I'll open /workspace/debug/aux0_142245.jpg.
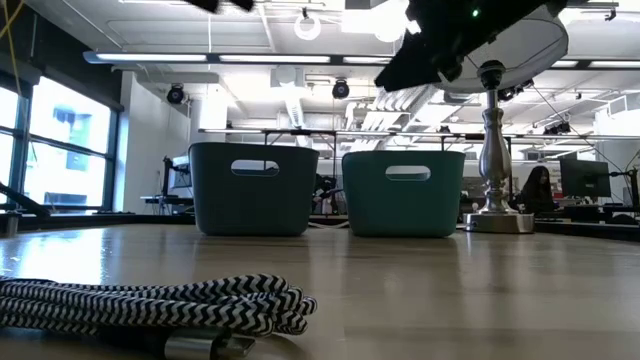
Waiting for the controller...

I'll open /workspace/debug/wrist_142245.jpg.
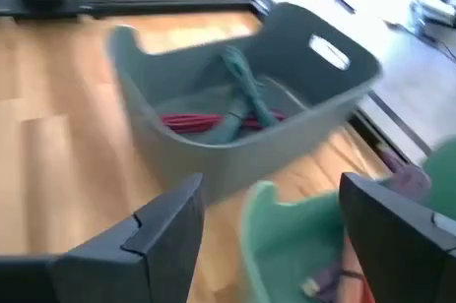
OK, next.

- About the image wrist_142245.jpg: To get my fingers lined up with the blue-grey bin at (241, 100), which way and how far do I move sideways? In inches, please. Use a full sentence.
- The left/right displacement of the blue-grey bin at (241, 100) relative to the tool tip is 0.7 inches left.
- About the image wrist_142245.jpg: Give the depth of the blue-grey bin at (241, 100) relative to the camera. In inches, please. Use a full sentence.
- As far as I can tell, the blue-grey bin at (241, 100) is 16.2 inches from the camera.
